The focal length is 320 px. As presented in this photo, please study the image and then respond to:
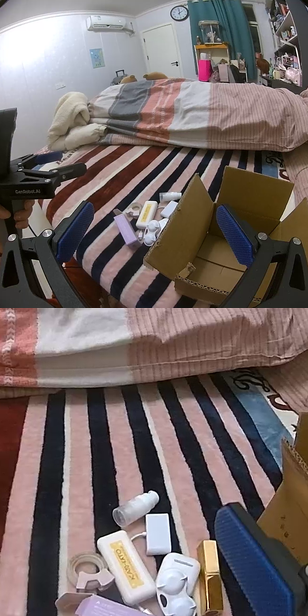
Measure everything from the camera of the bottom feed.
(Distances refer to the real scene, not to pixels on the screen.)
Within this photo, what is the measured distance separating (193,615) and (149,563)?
0.080m

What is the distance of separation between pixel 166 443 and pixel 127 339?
0.601 ft

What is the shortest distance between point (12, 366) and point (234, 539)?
1.579 ft

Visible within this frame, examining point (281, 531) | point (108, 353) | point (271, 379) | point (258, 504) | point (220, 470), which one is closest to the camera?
point (281, 531)

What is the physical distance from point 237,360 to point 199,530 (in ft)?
1.149

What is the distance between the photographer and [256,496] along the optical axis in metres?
0.438

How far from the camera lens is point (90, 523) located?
1.185ft

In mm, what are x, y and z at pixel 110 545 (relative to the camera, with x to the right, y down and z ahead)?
(-43, 89, 330)

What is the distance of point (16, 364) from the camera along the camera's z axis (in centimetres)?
46.8

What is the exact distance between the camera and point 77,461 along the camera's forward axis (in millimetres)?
429

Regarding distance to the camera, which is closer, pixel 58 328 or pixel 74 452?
pixel 74 452

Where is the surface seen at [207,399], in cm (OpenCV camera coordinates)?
(10.7, -11.6, 60.1)

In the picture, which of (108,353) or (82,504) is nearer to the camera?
(82,504)

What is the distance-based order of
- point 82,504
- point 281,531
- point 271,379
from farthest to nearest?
point 271,379 > point 82,504 > point 281,531

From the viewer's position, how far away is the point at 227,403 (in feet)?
1.974

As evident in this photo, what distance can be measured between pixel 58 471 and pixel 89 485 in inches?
1.87

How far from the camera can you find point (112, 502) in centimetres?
39.0

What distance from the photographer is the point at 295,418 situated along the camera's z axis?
1.951 ft

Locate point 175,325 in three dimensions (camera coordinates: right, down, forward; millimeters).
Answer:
(44, -235, 518)

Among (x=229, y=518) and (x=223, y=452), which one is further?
(x=223, y=452)

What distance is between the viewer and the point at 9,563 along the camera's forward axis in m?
0.298

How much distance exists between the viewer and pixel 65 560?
320 millimetres

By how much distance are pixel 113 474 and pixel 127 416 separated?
137 mm
